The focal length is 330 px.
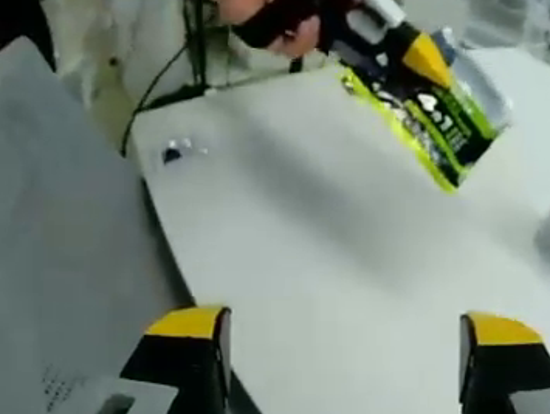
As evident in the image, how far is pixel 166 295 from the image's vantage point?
0.255m

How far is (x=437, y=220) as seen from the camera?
0.965ft

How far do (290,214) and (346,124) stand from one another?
0.170m

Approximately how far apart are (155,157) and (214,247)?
146 millimetres

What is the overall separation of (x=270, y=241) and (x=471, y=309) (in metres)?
0.180

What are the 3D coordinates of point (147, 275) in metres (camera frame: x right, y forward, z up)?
(-0.109, 0.261, -0.059)

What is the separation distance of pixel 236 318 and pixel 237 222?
0.303 ft

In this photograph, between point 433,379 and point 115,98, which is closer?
point 433,379

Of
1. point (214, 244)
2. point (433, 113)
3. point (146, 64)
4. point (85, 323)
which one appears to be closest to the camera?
point (85, 323)

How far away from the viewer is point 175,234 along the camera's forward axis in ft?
0.940

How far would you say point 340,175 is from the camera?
1.115ft

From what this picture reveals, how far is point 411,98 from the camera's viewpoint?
237mm

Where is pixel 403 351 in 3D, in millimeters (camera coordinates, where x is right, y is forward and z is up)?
(88, 210, -108)

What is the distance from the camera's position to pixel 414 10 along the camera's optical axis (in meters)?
2.232

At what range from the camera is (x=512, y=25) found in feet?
4.209

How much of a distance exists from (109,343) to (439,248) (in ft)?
0.927

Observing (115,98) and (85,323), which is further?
(115,98)

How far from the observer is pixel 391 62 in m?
0.228

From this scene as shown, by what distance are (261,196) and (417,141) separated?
0.507 feet

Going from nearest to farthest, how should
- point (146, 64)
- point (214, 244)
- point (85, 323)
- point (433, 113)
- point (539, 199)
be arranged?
point (85, 323), point (433, 113), point (214, 244), point (539, 199), point (146, 64)

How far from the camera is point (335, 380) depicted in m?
0.200

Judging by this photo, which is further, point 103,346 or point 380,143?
point 380,143

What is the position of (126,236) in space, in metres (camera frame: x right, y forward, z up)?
(-0.132, 0.269, -0.029)
